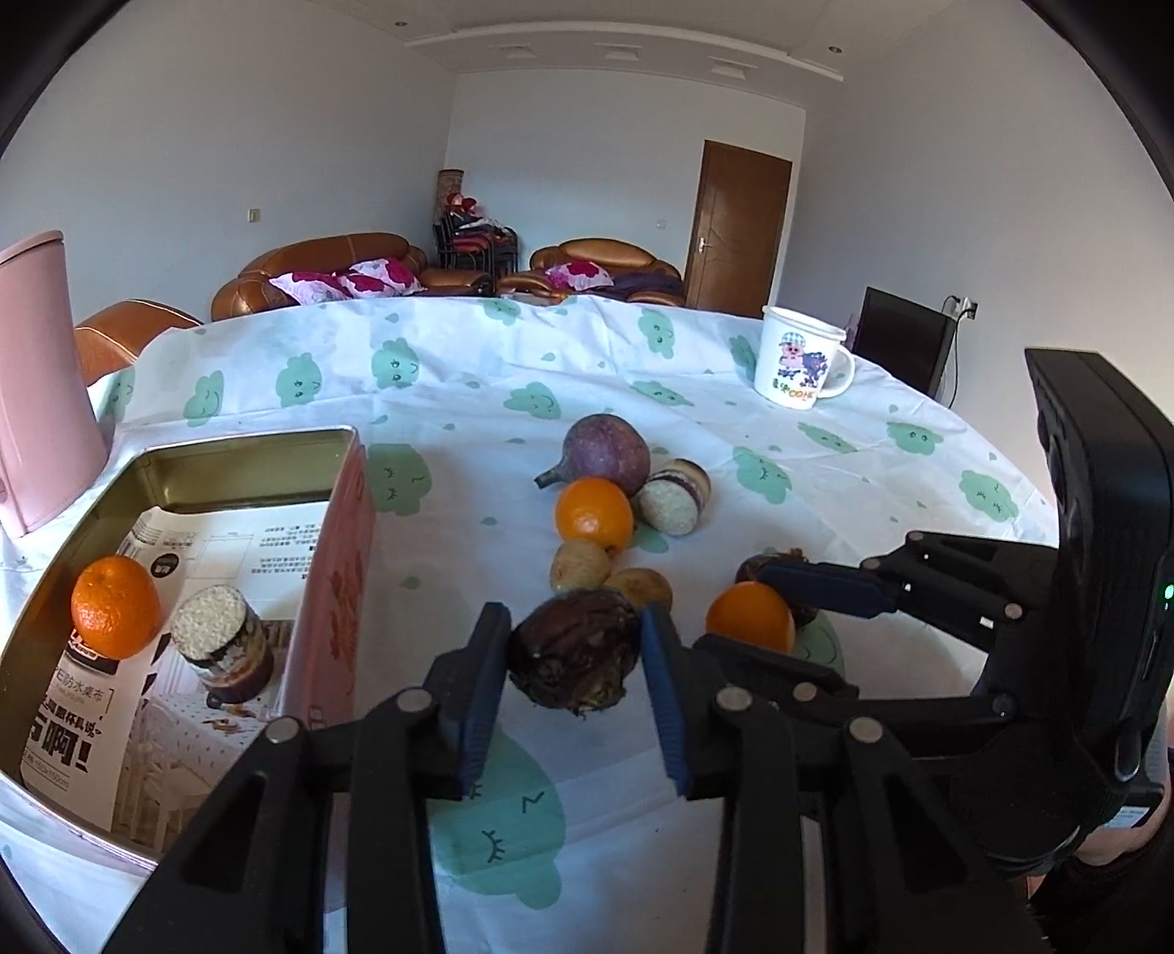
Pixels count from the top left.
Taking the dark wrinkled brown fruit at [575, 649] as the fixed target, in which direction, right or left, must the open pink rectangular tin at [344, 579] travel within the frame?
right
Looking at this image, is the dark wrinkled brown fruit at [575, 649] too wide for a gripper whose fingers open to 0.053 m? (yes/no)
no
